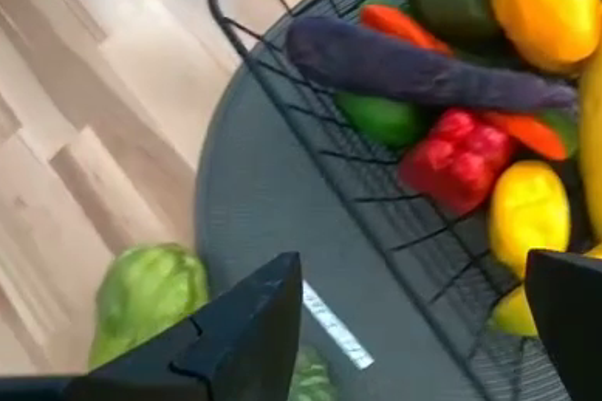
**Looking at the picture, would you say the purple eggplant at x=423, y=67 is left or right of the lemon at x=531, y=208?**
Left

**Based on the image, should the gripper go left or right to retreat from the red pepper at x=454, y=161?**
Left

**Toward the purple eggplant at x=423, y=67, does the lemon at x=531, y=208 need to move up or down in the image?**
Up

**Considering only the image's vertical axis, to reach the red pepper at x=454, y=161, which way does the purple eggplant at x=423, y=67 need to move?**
Down

